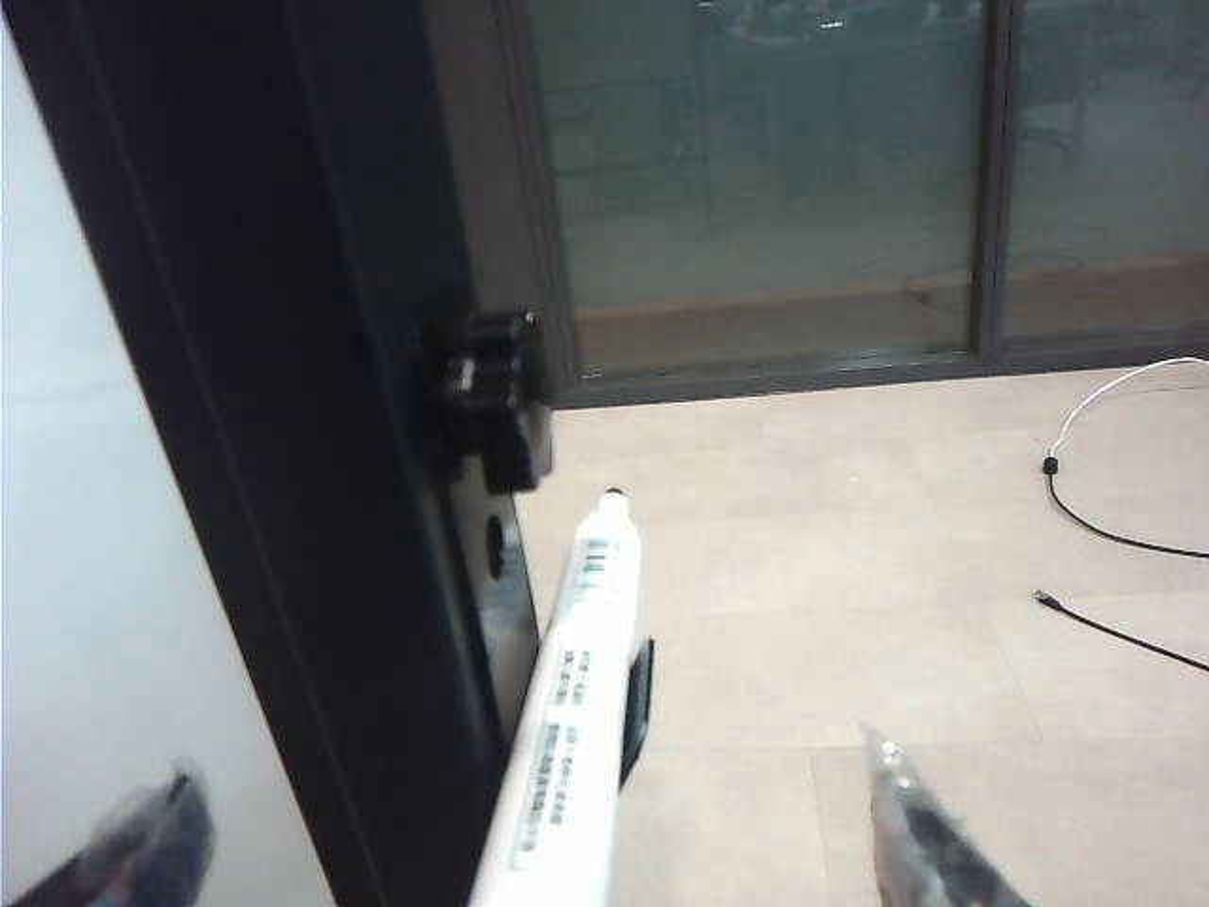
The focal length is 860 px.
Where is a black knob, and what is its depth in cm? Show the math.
Pixel: (493, 386)
Edges: (496, 314), (496, 492)
Span in the image = 492 - 314 = 178 px
True span ≈ 2.2 cm
Distance = focal length × true span / span in the image = 860 × 2.2 / 178 = 10.6 cm
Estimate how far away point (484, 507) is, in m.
0.116
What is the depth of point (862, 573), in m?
1.512
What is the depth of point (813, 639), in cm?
137.2
